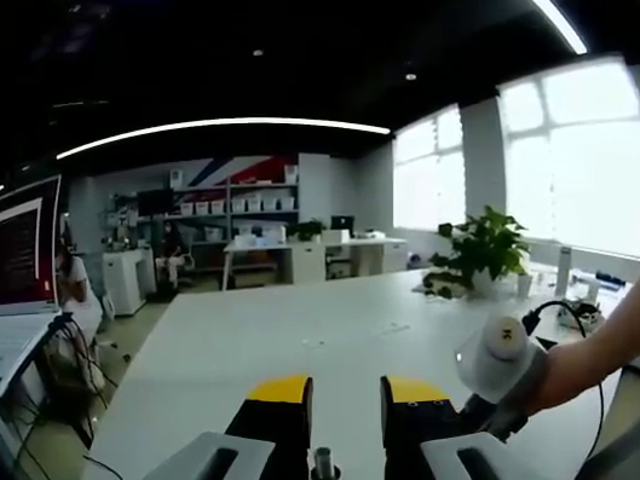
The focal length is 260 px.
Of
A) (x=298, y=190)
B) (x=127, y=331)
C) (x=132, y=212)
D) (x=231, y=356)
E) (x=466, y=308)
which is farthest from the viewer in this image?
(x=298, y=190)

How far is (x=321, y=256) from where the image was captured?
321.5 cm

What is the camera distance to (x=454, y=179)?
3.233 meters

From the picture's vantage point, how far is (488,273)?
79.6cm

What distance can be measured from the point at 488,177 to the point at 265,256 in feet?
14.573

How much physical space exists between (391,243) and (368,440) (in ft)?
10.138

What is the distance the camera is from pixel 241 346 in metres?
0.581

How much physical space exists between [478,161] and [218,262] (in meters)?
5.318

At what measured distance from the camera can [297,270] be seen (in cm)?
318.5

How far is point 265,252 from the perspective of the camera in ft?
17.823

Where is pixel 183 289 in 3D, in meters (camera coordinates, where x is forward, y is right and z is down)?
(3.913, -2.373, 0.793)

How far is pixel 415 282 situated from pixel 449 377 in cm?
79.1

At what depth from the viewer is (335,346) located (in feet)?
1.882

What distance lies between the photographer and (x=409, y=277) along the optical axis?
1.267 meters

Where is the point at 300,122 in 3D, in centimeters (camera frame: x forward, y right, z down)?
(401.9, -35.5, -198.8)

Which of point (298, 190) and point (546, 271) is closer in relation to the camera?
point (546, 271)

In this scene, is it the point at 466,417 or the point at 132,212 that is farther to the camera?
the point at 132,212

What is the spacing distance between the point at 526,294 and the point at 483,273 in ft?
0.971

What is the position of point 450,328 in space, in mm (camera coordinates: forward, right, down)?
(617, 363, 242)

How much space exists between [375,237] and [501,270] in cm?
293.0

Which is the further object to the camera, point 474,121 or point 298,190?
point 298,190

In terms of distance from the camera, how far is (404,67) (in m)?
2.667

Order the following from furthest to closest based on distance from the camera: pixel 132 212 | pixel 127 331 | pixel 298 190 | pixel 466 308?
pixel 298 190
pixel 132 212
pixel 127 331
pixel 466 308
